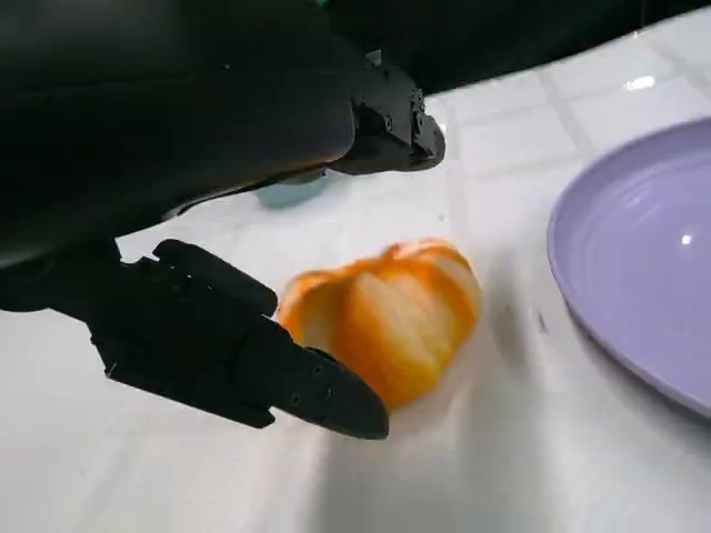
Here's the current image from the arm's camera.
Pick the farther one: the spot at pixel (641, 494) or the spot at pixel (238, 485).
the spot at pixel (238, 485)
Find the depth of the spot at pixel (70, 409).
27.3 cm
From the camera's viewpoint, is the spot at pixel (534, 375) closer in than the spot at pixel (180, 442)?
yes
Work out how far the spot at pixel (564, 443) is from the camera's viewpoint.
16.6 cm
